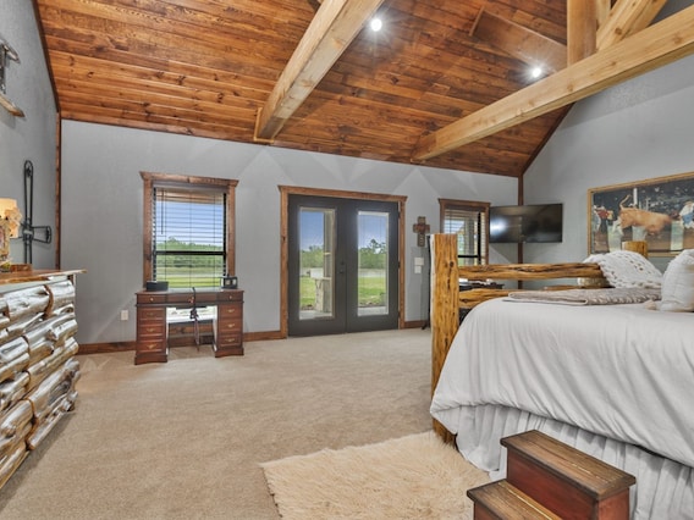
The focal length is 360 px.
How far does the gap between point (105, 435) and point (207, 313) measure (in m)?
2.47

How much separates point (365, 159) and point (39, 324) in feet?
15.1

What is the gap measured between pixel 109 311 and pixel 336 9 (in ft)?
13.3

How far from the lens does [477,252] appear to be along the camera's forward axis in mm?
6650

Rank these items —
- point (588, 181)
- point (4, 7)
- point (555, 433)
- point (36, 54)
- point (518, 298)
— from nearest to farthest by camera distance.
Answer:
point (555, 433), point (518, 298), point (4, 7), point (36, 54), point (588, 181)

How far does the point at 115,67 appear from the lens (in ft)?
12.7

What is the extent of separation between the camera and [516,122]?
14.3 ft

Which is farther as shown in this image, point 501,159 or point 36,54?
point 501,159

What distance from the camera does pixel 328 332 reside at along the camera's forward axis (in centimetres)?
531

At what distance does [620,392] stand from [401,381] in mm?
2015

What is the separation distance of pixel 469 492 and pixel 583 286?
2.41 m

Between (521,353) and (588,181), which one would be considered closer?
(521,353)

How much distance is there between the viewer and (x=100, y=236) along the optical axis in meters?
4.19

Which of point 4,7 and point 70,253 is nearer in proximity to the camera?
point 4,7

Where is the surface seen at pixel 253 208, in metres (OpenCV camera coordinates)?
(-1.29, -0.71, 4.86)

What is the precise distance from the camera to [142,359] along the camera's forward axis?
3721 mm

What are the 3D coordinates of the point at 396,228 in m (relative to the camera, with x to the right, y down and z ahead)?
(0.79, -0.50, 5.84)

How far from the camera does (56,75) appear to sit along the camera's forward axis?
12.4 feet

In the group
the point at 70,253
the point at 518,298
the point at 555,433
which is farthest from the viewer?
the point at 70,253

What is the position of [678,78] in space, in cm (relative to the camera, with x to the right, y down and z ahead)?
(433, -238, 489)

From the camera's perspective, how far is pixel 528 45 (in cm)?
441

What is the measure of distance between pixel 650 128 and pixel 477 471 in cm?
564

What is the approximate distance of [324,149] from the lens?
17.4ft
